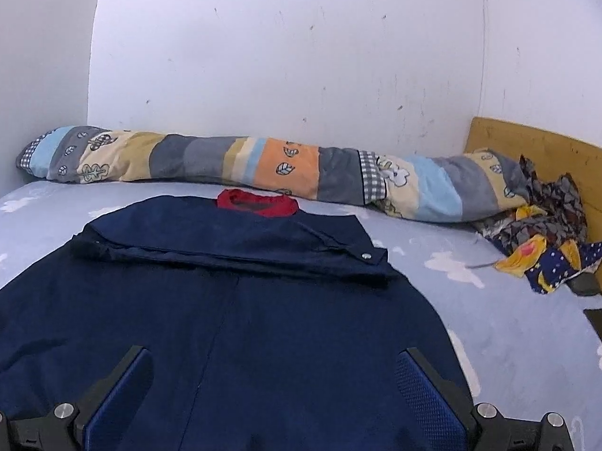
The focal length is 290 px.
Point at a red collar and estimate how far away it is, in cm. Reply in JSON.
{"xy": [232, 197], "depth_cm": 65.9}
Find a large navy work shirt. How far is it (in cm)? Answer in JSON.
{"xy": [274, 434], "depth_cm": 19.4}
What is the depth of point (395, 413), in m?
0.210
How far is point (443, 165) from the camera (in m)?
0.752
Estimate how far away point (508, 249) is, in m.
0.539
